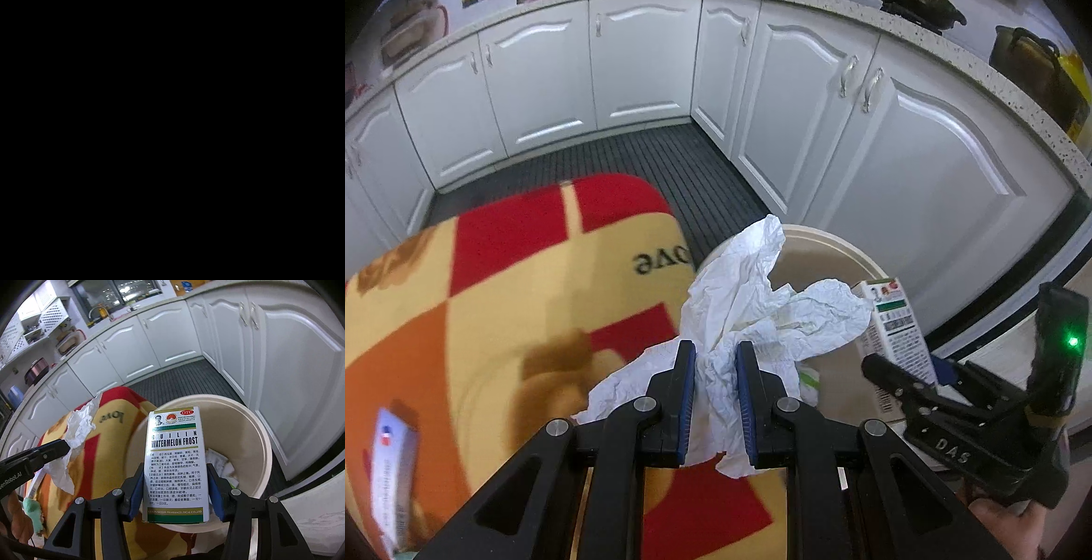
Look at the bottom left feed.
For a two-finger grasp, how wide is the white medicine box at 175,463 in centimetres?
About 4.9 centimeters.

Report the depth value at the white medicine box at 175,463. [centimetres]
It's 10.1 centimeters away.

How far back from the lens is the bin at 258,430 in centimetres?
It's 19.7 centimeters away.

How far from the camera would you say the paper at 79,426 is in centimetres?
Roughly 12.3 centimeters.

